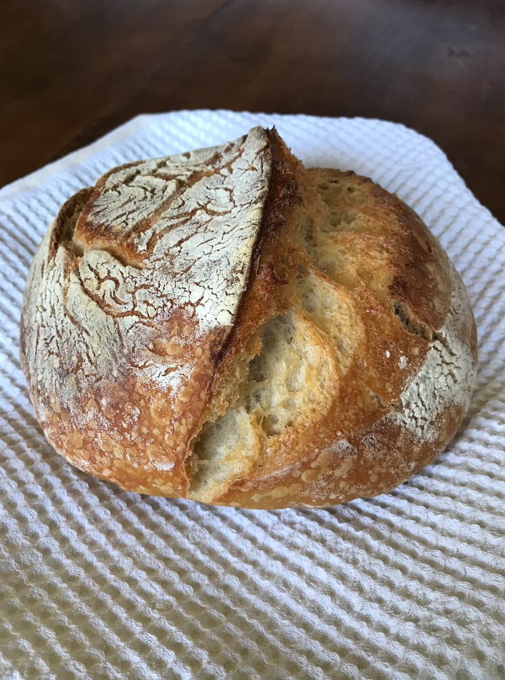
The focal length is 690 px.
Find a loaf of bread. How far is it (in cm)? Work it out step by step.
Pixel: (245, 331)
Endpoints: (23, 304), (476, 358)
Span in the image = sqrt((476 - 23)^2 + (358 - 304)^2) = 456 px
Actual span ≈ 23.0 cm
Distance from the camera = focal length * actual span / span in the image = 690 * 23.0 / 456 = 34.8 cm
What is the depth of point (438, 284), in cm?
37.4
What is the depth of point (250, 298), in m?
0.333
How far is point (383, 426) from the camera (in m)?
0.342
